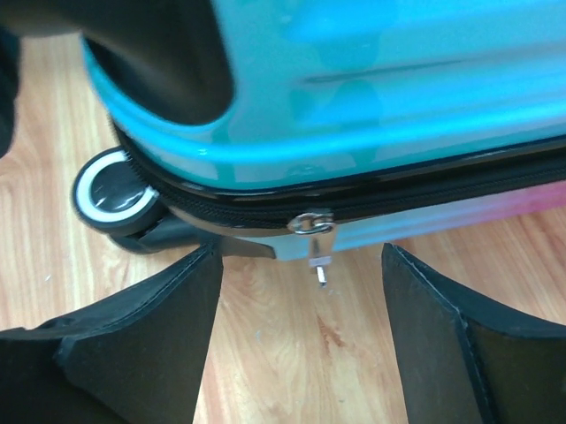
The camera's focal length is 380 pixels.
end effector approach distance the black wheel at (119, 207) - 5.3 cm
the black wheel at (119, 207) L/R of the gripper - left
